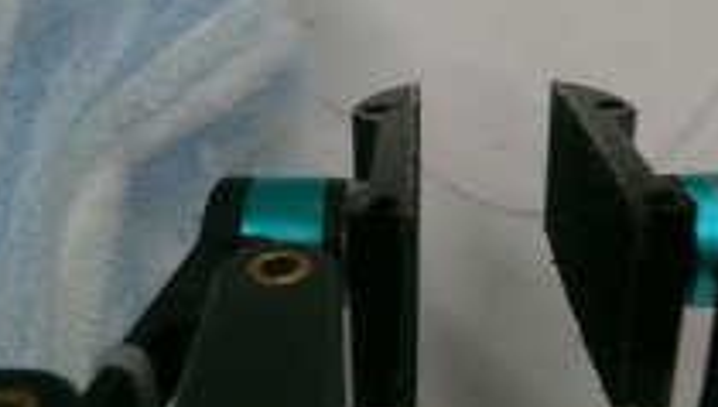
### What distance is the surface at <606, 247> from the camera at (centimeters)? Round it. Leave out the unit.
8

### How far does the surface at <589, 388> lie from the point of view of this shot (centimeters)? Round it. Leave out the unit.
11

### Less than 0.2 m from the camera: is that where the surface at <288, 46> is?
yes

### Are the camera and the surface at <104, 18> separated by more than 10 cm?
yes

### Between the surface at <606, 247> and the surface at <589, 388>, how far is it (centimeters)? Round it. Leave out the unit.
4

